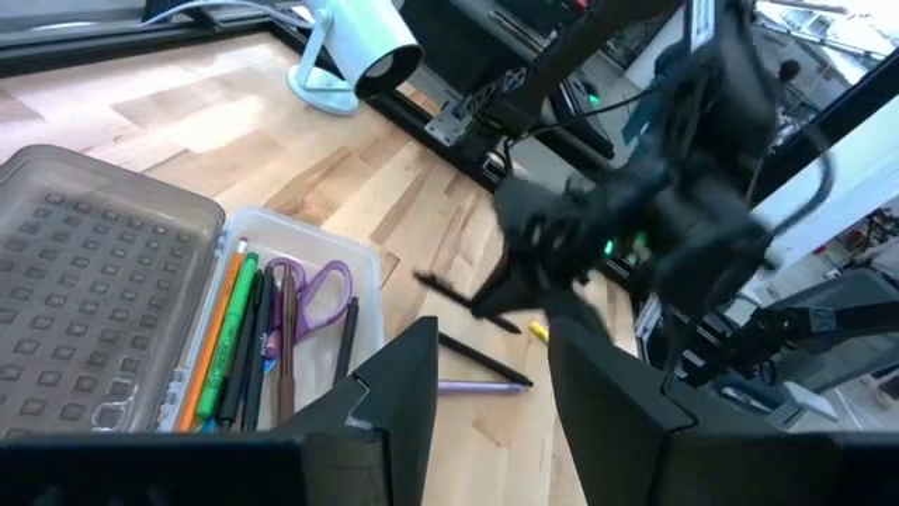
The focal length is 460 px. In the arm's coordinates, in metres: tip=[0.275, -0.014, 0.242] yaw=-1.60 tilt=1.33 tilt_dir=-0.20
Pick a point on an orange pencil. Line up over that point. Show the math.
Orange pencil: at (207, 350)
Spot straight below the gripper: below the picture
Error right in the picture ≈ -0.063 m
Error up in the picture ≈ 0.138 m
Picture right, in the arm's axes = (cos(yaw), sin(yaw)) = (cos(-1.60), sin(-1.60)) = (-0.029, -1.000)
Picture up, in the arm's axes = (-sin(yaw), cos(yaw)) = (1.000, -0.029)
Move = error right × picture right + error up × picture up = -0.063 × (-0.029, -1.000) + 0.138 × (1.000, -0.029) = (0.140, 0.059) m
New position = tip + move = (0.275, -0.014) + (0.140, 0.059) = (0.415, 0.045) m
Distance to move = √(0.140² + 0.059²) = 0.152 m
Lined up before moving (within 0.02 m)? 0.152 ≥ 0.02, so no
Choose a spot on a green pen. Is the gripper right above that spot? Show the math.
Green pen: at (231, 338)
Spot straight below the gripper: below the picture
Error right in the picture ≈ -0.052 m
Error up in the picture ≈ 0.151 m
Picture right, in the arm's axes = (cos(yaw), sin(yaw)) = (cos(-1.60), sin(-1.60)) = (-0.029, -1.000)
Picture up, in the arm's axes = (-sin(yaw), cos(yaw)) = (1.000, -0.029)
Move = error right × picture right + error up × picture up = -0.052 × (-0.029, -1.000) + 0.151 × (1.000, -0.029) = (0.153, 0.048) m
New position = tip + move = (0.275, -0.014) + (0.153, 0.048) = (0.428, 0.034) m
Distance to move = √(0.153² + 0.048²) = 0.160 m
Lined up (within 0.02 m)? 0.160 ≥ 0.02, so no
